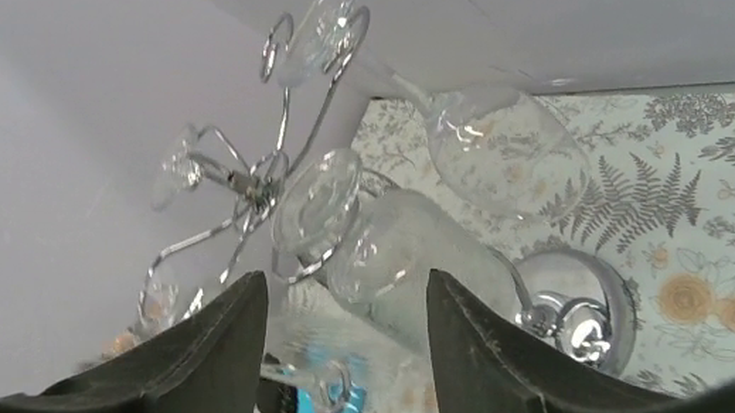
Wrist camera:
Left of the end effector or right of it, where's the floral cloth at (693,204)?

The floral cloth at (693,204)? right.

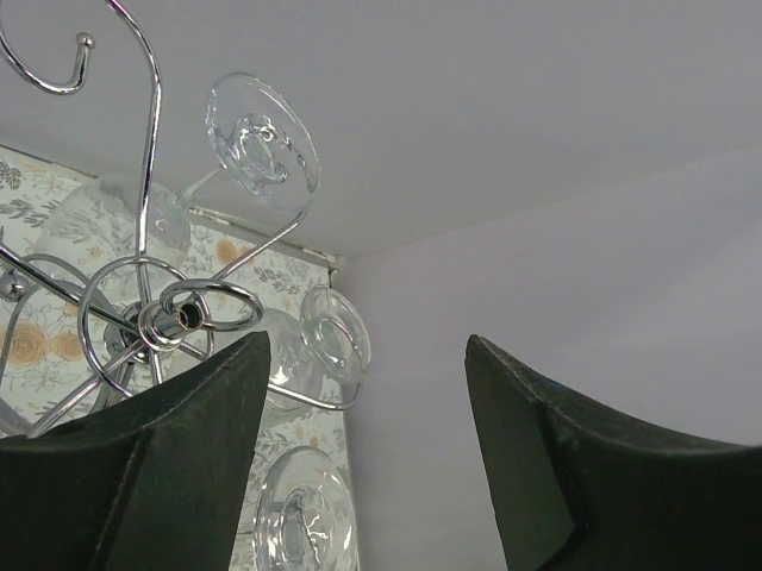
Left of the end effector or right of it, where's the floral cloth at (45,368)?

The floral cloth at (45,368)? left.

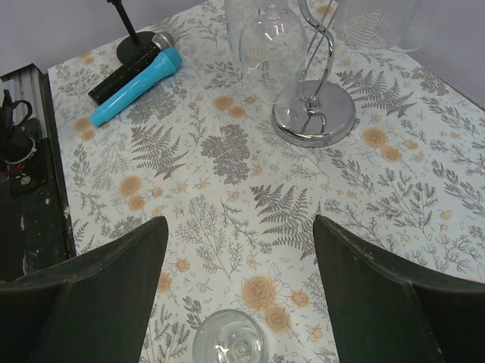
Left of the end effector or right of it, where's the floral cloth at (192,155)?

The floral cloth at (192,155)? left.

